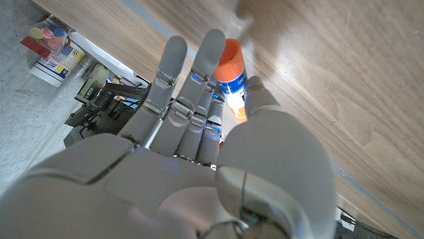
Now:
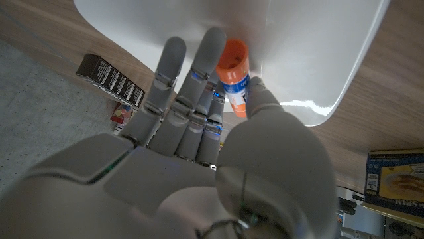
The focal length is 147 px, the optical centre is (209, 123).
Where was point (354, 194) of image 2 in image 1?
[343, 215]
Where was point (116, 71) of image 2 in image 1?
out of view
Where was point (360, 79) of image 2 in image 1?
out of view
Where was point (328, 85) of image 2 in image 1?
out of view
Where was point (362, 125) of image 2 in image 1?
out of view
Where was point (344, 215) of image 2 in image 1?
hidden
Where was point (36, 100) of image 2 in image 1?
out of view
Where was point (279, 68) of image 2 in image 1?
out of view
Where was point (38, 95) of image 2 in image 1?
out of view
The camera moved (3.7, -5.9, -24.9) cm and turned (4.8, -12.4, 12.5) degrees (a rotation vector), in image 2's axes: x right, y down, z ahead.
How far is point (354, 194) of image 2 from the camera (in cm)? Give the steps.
In image 1: (343, 215)
Lens distortion: small, but non-square pixels can throw off triangulation
Depth by eye ~ 66.9 cm
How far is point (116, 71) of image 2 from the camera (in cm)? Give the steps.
In image 1: out of view, so can't triangulate
Depth by eye ~ 30.5 cm
